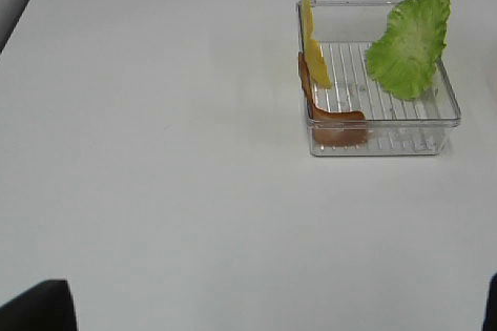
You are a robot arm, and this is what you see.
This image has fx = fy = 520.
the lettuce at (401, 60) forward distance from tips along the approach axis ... 41.7 cm
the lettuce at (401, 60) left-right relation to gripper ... right
